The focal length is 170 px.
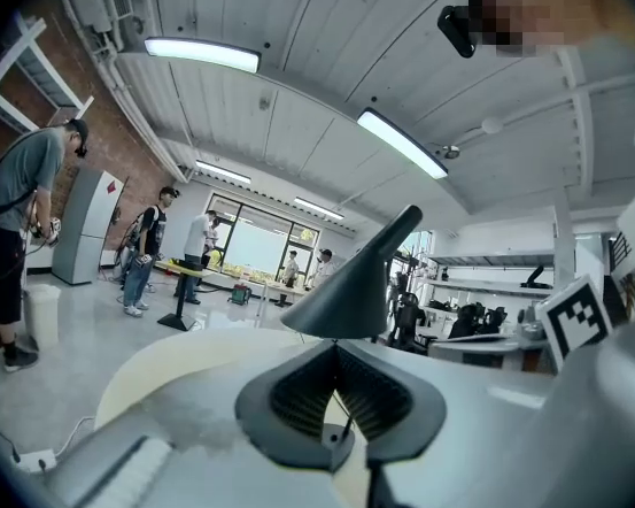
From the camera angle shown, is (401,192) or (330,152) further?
(401,192)

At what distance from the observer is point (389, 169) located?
2.142 m

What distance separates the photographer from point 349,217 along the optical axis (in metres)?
4.079

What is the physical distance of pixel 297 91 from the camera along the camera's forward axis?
1.162 meters

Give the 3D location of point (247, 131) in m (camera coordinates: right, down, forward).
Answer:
(-1.022, -1.745, 2.088)

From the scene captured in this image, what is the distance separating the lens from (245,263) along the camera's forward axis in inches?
171.78

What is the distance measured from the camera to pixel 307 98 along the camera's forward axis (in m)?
1.208

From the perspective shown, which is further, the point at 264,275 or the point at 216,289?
the point at 264,275

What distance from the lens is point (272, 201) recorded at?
14.464 ft

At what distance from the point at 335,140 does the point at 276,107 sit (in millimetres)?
820

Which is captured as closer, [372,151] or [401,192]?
[372,151]

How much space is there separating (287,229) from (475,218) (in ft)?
13.560

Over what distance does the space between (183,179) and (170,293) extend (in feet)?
9.199

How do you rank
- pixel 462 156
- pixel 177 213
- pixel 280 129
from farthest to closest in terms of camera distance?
pixel 177 213, pixel 280 129, pixel 462 156

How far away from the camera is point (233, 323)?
2.359 meters

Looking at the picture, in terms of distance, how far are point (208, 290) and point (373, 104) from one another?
432.3 centimetres

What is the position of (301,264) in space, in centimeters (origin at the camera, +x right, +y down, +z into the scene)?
(-42.3, 28.9, 453.1)

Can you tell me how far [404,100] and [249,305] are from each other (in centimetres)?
409.9

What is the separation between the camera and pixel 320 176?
283.2cm

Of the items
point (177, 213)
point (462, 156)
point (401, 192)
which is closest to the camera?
point (462, 156)

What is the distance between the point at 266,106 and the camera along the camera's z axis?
1.591m

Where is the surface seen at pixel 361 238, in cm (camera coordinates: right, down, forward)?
(120.1, -42.6, 466.0)

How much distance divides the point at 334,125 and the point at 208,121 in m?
1.877
